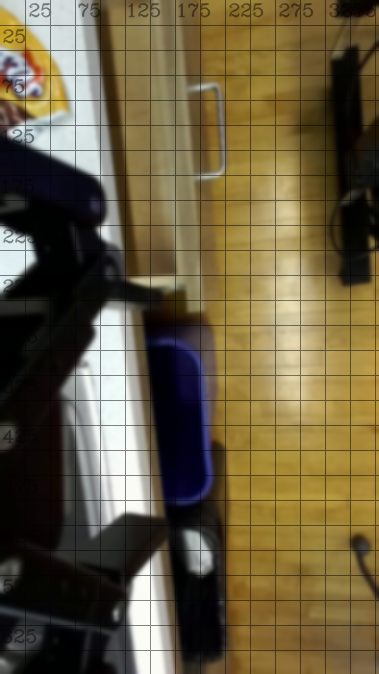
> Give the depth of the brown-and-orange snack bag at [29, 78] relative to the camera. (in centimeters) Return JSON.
{"estimate_cm": 37.9}
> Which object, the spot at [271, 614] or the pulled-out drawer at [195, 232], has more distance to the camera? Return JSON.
{"estimate": "spot at [271, 614]"}
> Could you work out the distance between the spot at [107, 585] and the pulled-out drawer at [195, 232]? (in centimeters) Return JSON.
{"estimate_cm": 43.9}
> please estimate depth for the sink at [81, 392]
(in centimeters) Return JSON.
{"estimate_cm": 46.1}
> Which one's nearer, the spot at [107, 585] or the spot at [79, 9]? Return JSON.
{"estimate": "spot at [107, 585]"}
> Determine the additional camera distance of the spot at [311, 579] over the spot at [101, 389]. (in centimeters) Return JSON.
{"estimate_cm": 100.6}
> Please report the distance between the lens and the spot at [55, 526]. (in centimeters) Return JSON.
{"estimate_cm": 9.4}
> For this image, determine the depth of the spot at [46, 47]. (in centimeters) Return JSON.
{"estimate_cm": 37.6}
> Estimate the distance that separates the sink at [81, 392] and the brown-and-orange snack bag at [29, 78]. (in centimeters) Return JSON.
{"estimate_cm": 33.0}
